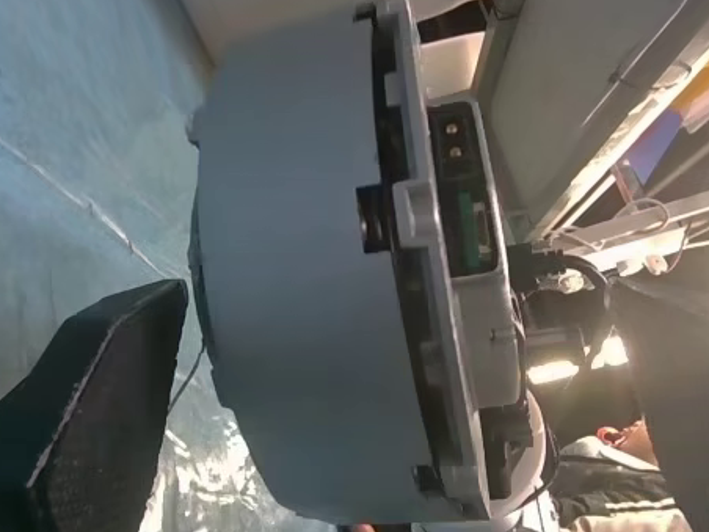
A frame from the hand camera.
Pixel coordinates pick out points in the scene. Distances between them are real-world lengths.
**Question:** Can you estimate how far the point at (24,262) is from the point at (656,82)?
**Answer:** Best guess: 20.5 inches.

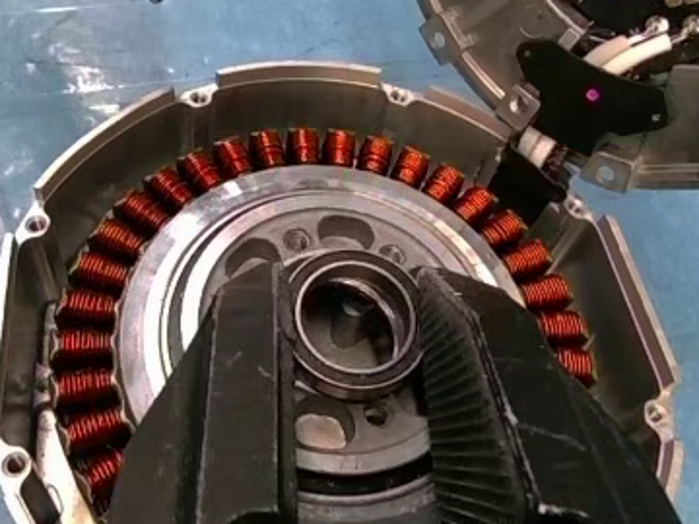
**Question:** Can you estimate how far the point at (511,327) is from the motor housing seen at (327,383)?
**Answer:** Best guess: 0.9 inches.

